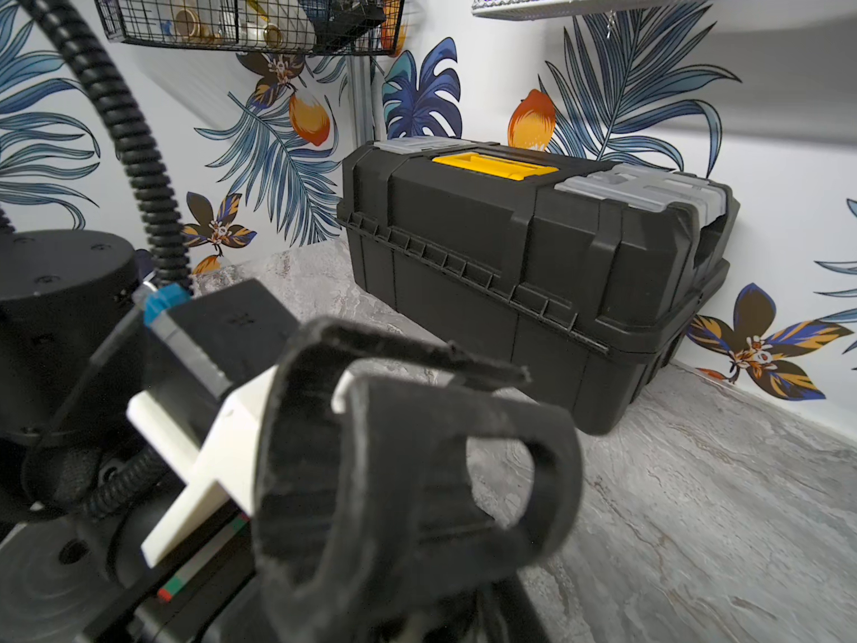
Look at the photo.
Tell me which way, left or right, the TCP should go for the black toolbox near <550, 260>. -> Right, I think.
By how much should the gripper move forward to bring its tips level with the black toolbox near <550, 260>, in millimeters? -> Estimated 230 millimeters.
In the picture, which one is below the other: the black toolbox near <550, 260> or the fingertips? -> The fingertips appear below the black toolbox near <550, 260> in the picture.
